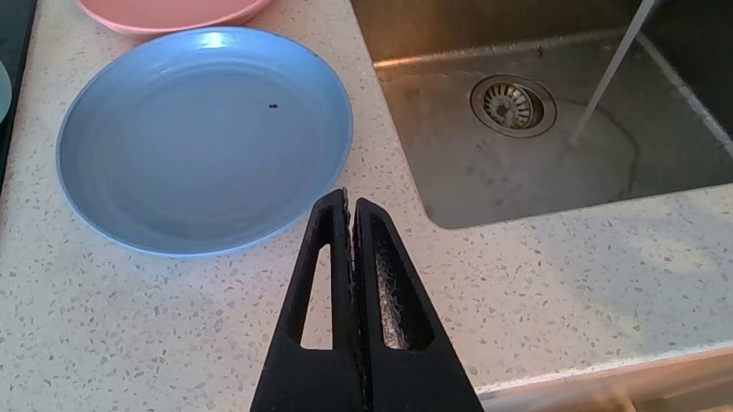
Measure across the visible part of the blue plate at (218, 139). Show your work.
Real size: about 20.0 cm
Opposite edges: (56, 169), (352, 115)
Apparent size = sqrt((352 - 56)^2 + (169 - 115)^2) = 301 px
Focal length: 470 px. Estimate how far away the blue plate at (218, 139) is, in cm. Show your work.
Depth = focal length * real size / apparent size = 470 * 20.0 / 301 = 31.2 cm
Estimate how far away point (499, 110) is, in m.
0.651
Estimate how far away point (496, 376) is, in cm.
26.1
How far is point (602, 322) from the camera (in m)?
0.274
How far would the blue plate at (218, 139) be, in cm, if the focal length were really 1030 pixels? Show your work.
Depth = focal length * real size / apparent size = 1030 * 20.0 / 301 = 68.4 cm
